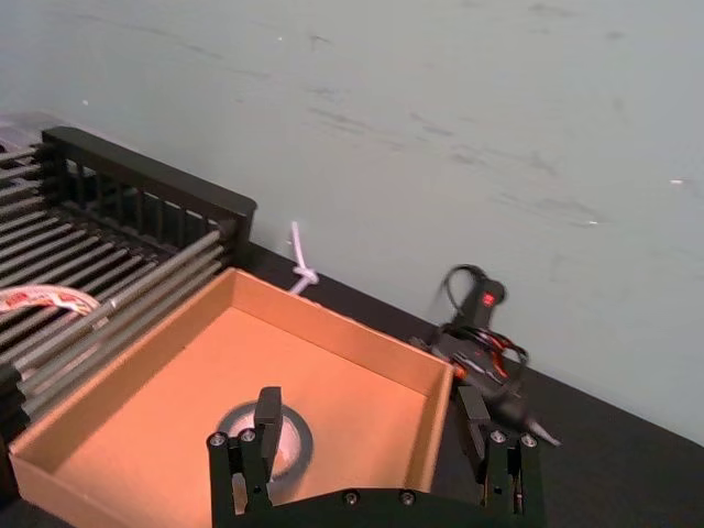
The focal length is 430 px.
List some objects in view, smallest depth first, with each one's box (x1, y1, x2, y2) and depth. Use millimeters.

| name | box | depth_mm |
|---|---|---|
| cardboard box | [11, 270, 451, 528] | 256 |
| gray tape roll | [217, 402, 314, 494] | 265 |
| red and white tape roll | [0, 285, 99, 316] | 305 |
| black device with cable | [426, 264, 560, 447] | 355 |
| black metal dish rack | [0, 128, 256, 504] | 410 |
| white zip tie | [289, 221, 319, 295] | 433 |

